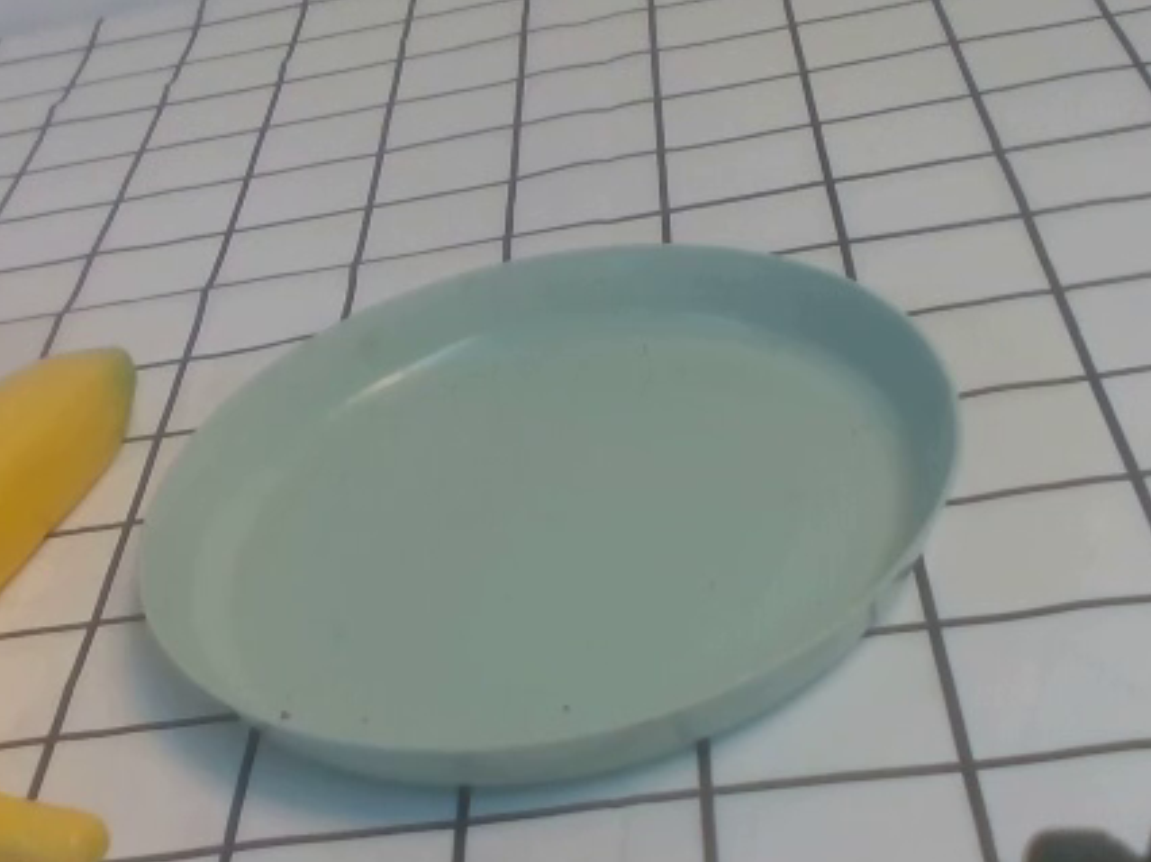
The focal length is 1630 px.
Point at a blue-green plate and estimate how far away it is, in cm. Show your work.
Pixel: (552, 517)
Endpoints: (150, 618), (955, 417)
Span in the image = sqrt((955 - 150)^2 + (618 - 417)^2) = 830 px
Actual span: about 19.4 cm
Depth = focal length * actual span / span in the image = 1630 * 19.4 / 830 = 38.1 cm
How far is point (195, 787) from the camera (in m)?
0.364
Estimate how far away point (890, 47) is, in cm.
57.9
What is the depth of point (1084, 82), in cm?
52.8
